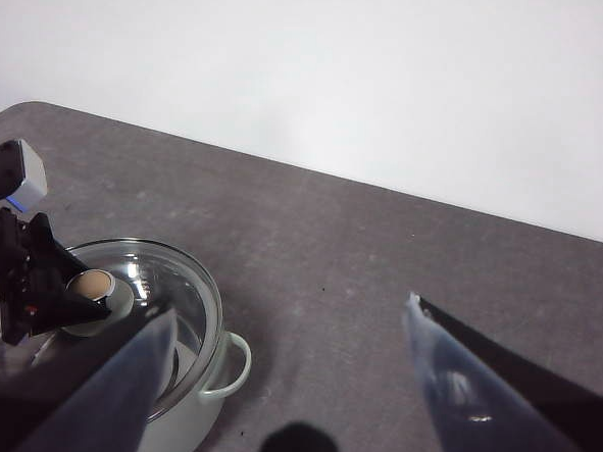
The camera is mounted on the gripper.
Which one is the hand closer to, the pot at pixel 198,401 or the lid at pixel 162,274? Use a full sentence. Comparing distances from the fingertips to the pot at pixel 198,401 and to the lid at pixel 162,274, the shorter one belongs to the pot.
